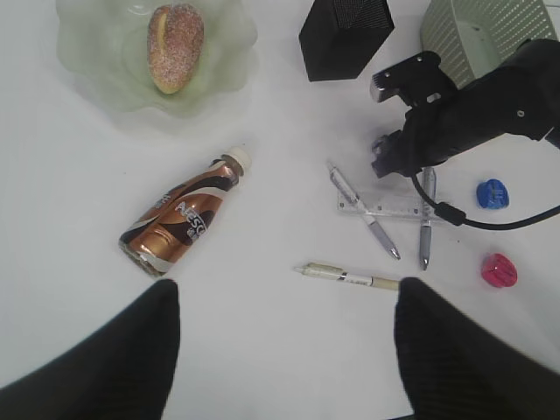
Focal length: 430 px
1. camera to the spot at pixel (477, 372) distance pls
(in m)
Approximately 0.075 metres.
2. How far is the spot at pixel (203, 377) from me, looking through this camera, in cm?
I'd say 44.4 centimetres.
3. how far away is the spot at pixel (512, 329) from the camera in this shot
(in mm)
Roughly 544 millimetres from the viewpoint.
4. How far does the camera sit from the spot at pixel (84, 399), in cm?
Somewhere near 6.6 centimetres.
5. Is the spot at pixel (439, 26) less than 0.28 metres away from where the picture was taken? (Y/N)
N
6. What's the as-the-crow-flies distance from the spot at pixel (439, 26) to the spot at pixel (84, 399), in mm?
It's about 631 millimetres.
